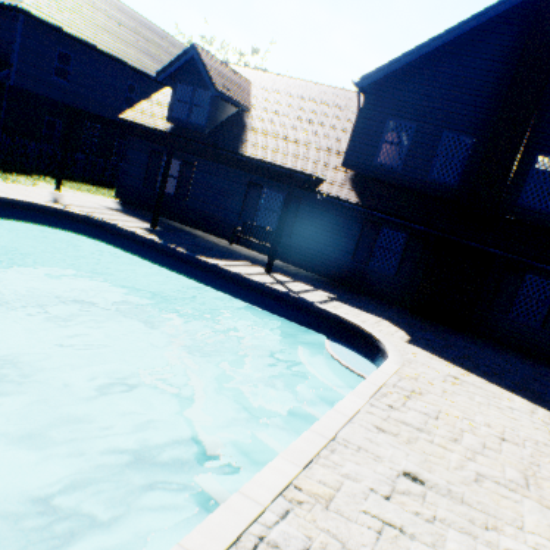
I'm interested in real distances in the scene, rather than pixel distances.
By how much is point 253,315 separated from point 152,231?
5.42 m

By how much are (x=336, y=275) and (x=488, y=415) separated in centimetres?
999

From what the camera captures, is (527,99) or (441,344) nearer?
(441,344)

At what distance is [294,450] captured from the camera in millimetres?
5030

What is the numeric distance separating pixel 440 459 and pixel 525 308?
11.0 metres

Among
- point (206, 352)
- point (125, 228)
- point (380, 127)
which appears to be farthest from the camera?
point (380, 127)

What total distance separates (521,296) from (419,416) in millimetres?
10013

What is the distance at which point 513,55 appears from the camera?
48.2 feet

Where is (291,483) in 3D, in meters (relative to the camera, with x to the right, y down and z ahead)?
(0.18, 2.06, 4.51)

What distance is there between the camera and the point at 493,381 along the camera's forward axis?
10224 mm

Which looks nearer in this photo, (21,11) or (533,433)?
(533,433)

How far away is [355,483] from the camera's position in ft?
15.7

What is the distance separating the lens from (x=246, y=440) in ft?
30.0

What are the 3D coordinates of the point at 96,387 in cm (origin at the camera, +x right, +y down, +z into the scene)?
(-381, 247, 1037)

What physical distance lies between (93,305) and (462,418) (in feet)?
39.0

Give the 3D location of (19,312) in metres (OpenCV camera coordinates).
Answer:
(-6.79, 1.07, 13.21)

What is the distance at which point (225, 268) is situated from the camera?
13841 mm

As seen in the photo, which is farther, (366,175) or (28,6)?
(28,6)

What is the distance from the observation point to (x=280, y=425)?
9310mm

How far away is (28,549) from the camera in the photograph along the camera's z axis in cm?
599

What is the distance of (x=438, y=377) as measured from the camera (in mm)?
9371

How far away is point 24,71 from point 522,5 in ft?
74.4

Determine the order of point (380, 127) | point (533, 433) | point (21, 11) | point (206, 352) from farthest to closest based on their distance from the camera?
point (21, 11), point (380, 127), point (206, 352), point (533, 433)
